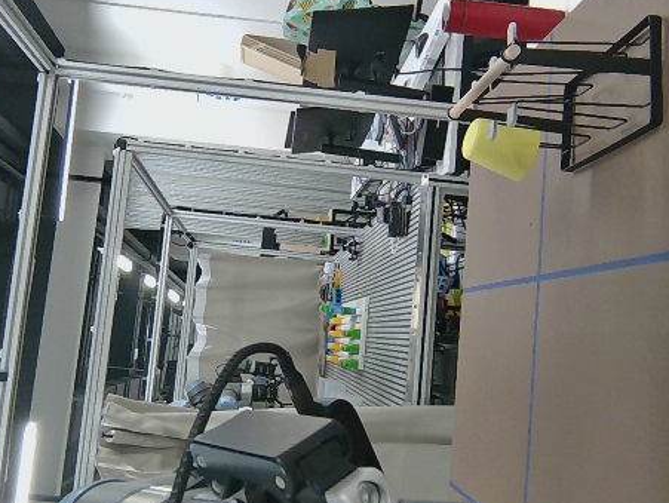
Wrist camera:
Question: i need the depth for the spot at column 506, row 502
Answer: roughly 3.7 ft

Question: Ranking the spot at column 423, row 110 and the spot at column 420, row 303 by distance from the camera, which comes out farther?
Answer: the spot at column 420, row 303

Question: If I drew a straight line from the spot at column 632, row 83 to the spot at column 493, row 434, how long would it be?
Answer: roughly 2.1 ft

